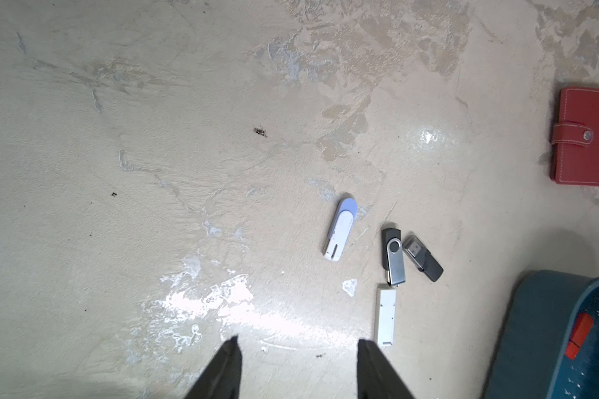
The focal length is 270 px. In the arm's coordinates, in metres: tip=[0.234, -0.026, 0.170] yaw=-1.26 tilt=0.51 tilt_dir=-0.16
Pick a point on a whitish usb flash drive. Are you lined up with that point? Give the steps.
Whitish usb flash drive: at (346, 209)
Going straight down, the gripper lands at: (264, 258)
Gap right in the image ≈ 0.079 m
Gap up in the image ≈ 0.043 m
Image right, in the arm's axes = (cos(yaw), sin(yaw)) = (cos(-1.26), sin(-1.26)) = (0.306, -0.952)
Image up, in the arm's axes = (-sin(yaw), cos(yaw)) = (0.952, 0.306)
Move = gap right × image right + gap up × image up = 0.079 × (0.306, -0.952) + 0.043 × (0.952, 0.306) = (0.065, -0.062) m
Target = tip + move = (0.234, -0.026) + (0.065, -0.062) = (0.299, -0.088) m
Distance to move = √(0.065² + (-0.062)²) = 0.090 m
Lined up (within 0.02 m)? 0.090 ≥ 0.02, so no
